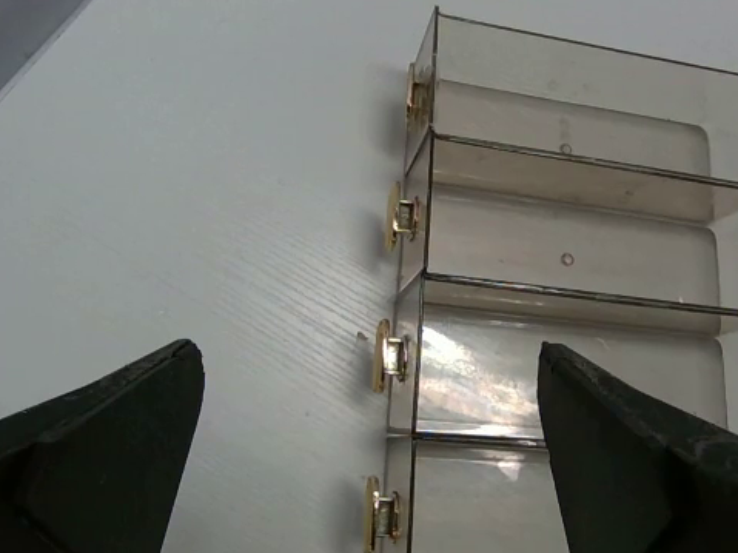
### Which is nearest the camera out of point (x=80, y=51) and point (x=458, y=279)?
Point (x=458, y=279).

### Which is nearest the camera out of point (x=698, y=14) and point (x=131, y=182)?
Point (x=131, y=182).

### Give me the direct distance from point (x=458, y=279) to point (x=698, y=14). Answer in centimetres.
32.6 cm.

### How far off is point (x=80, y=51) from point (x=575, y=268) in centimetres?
33.7 cm.

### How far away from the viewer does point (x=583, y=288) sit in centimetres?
38.6 cm.

